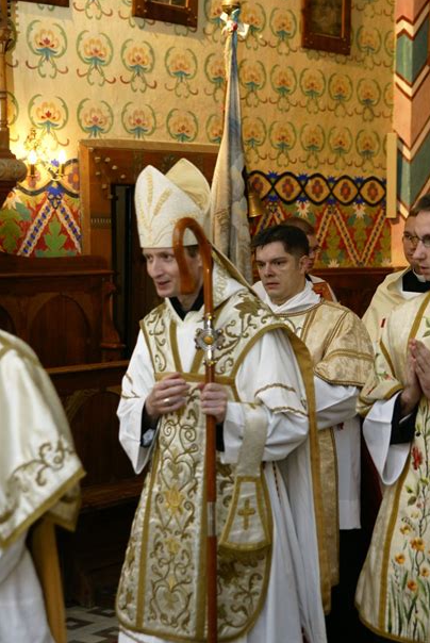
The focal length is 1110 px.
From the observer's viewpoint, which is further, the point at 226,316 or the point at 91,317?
the point at 91,317

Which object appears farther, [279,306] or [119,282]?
[119,282]

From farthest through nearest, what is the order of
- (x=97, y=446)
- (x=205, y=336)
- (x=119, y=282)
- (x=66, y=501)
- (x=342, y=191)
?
(x=342, y=191)
(x=119, y=282)
(x=97, y=446)
(x=205, y=336)
(x=66, y=501)

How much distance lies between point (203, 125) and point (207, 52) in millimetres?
518

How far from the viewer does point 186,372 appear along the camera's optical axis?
356 cm

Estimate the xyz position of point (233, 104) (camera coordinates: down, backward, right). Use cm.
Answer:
(-141, -716, 12)

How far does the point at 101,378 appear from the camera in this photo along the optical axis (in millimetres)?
6495

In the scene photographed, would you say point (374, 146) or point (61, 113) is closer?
point (61, 113)

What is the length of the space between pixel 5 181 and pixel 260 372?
3.07 metres

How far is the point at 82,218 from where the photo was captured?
7.31 metres

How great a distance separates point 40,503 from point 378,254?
7540 mm

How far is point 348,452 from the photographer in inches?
186

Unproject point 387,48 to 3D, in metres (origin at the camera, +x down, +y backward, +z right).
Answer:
(-2.34, -9.45, 1.48)

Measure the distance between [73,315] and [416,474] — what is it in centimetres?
394

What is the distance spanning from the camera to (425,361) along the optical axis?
3.33m

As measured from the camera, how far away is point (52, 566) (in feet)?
7.90

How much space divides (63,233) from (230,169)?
3.82 ft

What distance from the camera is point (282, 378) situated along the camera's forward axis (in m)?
3.49

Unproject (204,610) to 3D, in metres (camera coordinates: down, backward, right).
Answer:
(0.89, -3.41, -0.03)

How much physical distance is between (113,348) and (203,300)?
373cm

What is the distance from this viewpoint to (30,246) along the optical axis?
6973 millimetres

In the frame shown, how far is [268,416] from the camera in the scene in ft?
11.2

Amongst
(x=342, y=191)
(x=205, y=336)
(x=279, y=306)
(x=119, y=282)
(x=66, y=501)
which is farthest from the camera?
(x=342, y=191)
